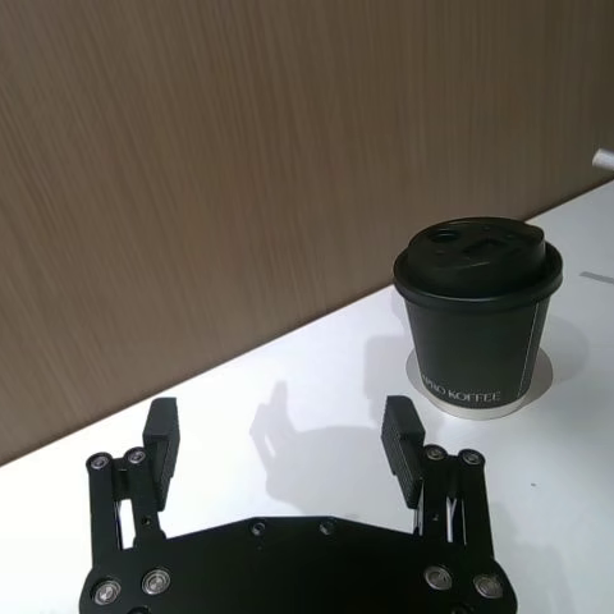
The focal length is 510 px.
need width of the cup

Approx. 7 cm

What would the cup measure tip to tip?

Approx. 11 cm

